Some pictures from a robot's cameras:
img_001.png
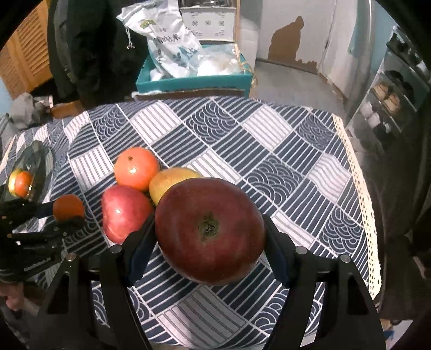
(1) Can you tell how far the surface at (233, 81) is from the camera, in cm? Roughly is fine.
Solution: 43
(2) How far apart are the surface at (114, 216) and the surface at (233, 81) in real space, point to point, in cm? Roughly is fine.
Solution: 46
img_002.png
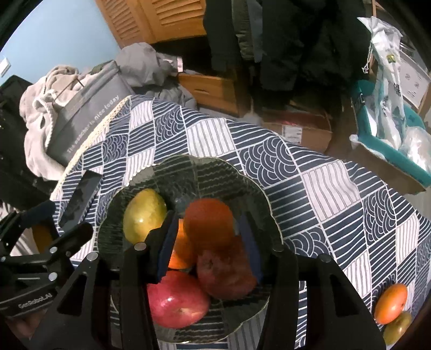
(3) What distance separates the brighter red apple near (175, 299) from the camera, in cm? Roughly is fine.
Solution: 13
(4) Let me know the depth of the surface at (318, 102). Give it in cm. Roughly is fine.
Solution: 50
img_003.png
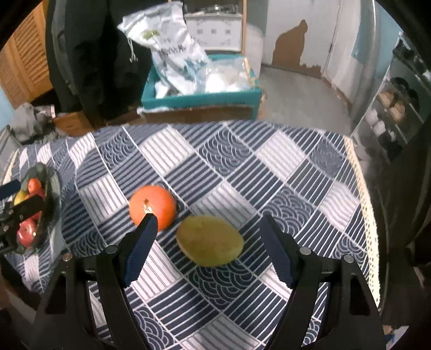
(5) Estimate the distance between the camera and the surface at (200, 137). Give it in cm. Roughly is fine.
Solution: 29
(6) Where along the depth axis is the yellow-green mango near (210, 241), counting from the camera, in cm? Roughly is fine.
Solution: 17
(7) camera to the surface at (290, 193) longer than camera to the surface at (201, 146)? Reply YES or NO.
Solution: NO
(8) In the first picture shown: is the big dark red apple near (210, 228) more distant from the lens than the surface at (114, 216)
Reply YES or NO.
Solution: NO
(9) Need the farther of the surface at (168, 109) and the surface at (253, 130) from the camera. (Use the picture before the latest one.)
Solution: surface at (168, 109)
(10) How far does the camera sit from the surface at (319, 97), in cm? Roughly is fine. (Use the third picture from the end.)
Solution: 101
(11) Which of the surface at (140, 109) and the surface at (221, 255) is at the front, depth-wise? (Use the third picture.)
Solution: surface at (221, 255)
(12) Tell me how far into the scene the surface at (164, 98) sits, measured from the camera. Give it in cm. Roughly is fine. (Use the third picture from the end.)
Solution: 46
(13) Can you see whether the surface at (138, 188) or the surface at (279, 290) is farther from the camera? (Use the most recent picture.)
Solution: surface at (138, 188)
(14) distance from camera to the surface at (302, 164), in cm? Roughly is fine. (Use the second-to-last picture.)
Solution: 20
